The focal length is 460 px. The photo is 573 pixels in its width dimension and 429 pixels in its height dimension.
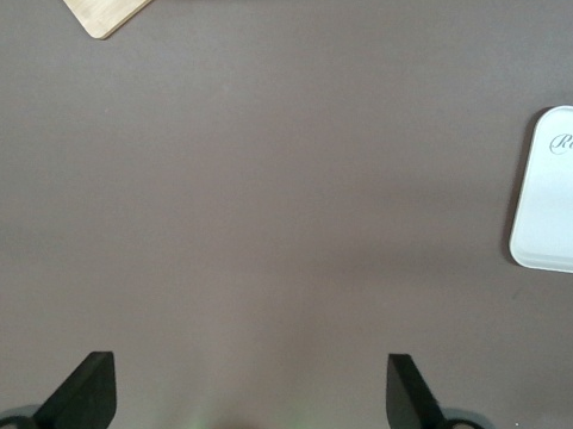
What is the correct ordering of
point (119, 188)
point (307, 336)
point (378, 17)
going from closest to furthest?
point (378, 17) → point (119, 188) → point (307, 336)

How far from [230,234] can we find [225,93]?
0.192 metres

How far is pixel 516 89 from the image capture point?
599 millimetres

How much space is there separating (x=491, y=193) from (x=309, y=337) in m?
0.326

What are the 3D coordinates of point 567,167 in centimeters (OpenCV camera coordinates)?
(37.5, -6.3, 61.5)

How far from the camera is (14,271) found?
66.7cm

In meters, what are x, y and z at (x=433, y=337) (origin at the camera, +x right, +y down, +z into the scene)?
(0.212, 0.179, 0.676)

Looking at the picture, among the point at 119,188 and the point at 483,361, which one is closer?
the point at 119,188

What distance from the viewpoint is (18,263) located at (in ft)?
2.180

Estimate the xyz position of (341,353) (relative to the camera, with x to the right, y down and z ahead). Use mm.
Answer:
(80, 204, 684)

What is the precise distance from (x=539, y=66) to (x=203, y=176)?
1.521 feet

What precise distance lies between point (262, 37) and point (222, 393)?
1.697 ft

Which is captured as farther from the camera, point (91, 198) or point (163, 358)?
point (163, 358)

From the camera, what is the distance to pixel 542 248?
638 millimetres

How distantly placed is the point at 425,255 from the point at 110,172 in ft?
1.489

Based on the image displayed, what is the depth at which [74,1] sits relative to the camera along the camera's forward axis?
0.579 m

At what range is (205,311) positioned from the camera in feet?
2.212

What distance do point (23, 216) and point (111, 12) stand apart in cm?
30.9

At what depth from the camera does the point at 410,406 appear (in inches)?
4.80

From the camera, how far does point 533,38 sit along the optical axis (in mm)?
584

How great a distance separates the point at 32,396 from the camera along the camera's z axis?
711 millimetres

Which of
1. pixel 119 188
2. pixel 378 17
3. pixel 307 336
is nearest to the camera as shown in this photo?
pixel 378 17

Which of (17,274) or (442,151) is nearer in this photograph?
(442,151)
